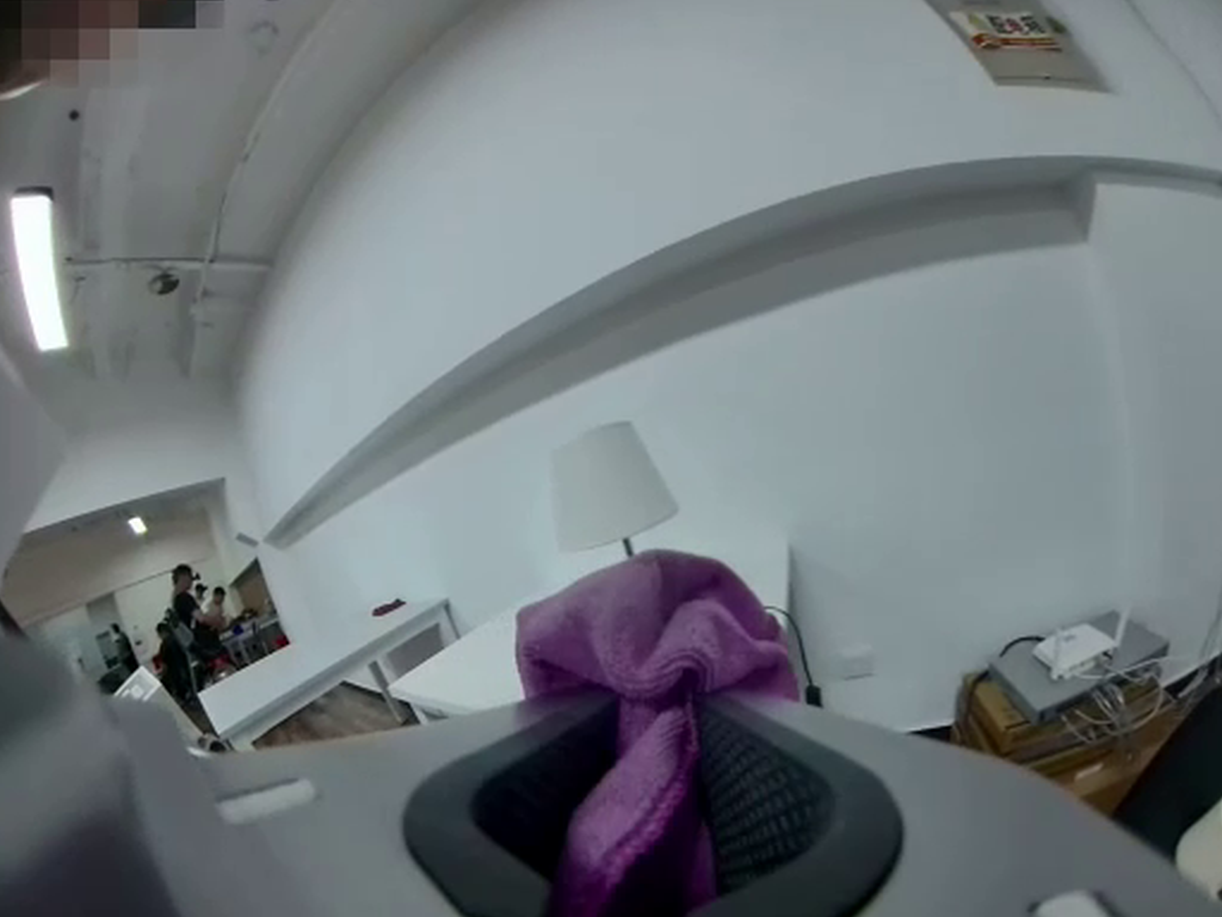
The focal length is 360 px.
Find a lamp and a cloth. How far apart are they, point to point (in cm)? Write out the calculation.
Lamp: pixel (609, 488), depth ≈ 51.4 cm
Cloth: pixel (662, 629), depth ≈ 9.9 cm
Offset in the image plane ≈ 9.8 cm
Depth offset = 51.4 - 9.9 = 41.5 cm
Total distance = sqrt(offset in the image plane^2 + depth offset^2) = sqrt(9.8^2 + 41.5^2) = 42.6 cm
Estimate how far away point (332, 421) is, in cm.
121.1
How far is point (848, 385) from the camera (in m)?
0.695
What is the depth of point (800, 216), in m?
0.576
